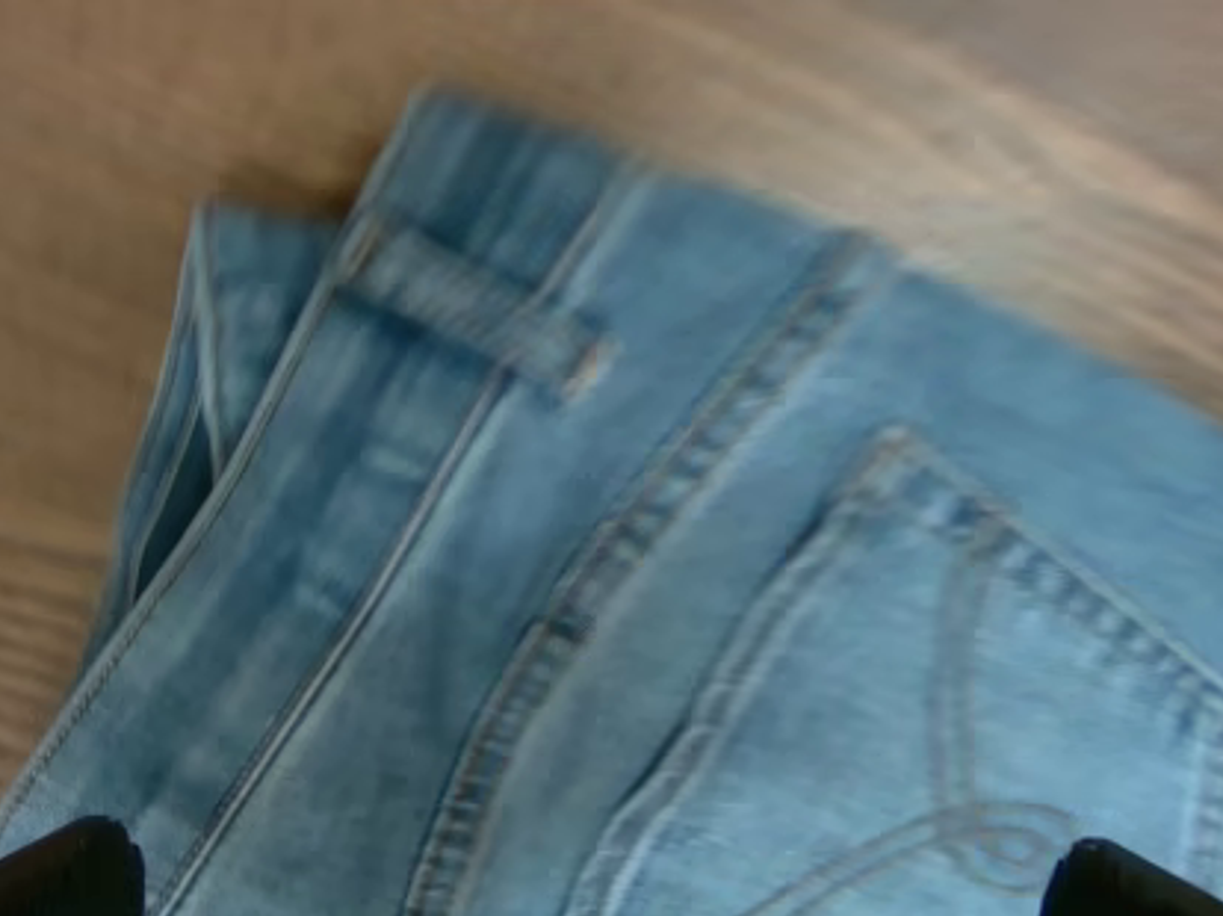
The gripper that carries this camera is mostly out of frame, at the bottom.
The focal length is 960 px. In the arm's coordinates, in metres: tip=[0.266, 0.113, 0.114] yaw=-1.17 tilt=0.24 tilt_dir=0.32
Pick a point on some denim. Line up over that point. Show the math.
Denim: at (698, 595)
Where the gripper would land: (583, 591)
Error right in the image ≈ 0.025 m
Error up in the image ≈ -0.001 m
Image right, in the arm's axes = (cos(yaw), sin(yaw)) = (cos(-1.17), sin(-1.17)) = (0.390, -0.921)
Image up, in the arm's axes = (-sin(yaw), cos(yaw)) = (0.921, 0.390)
Move = error right · image right + error up · image up = 0.025 · (0.390, -0.921) + (-0.001) · (0.921, 0.390) = (0.009, -0.023) m
Goal = tip + move = (0.266, 0.113) + (0.009, -0.023) = (0.275, 0.090) m
Length of the move = √(0.009² + (-0.023)²) = 0.025 m
Lined up before the move (within 0.02 m)? 0.025 ≥ 0.02, so no
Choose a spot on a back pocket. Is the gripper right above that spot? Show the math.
Back pocket: at (955, 713)
Where the gripper would land: (583, 591)
Error right in the image ≈ 0.082 m
Error up in the image ≈ -0.027 m
Image right, in the arm's axes = (cos(yaw), sin(yaw)) = (cos(-1.17), sin(-1.17)) = (0.390, -0.921)
Image up, in the arm's axes = (-sin(yaw), cos(yaw)) = (0.921, 0.390)
Move = error right · image right + error up · image up = 0.082 · (0.390, -0.921) + (-0.027) · (0.921, 0.390) = (0.007, -0.086) m
Goal = tip + move = (0.266, 0.113) + (0.007, -0.086) = (0.273, 0.027) m
Length of the move = √(0.007² + (-0.086)²) = 0.086 m
Lined up (within 0.02 m)? 0.086 ≥ 0.02, so no
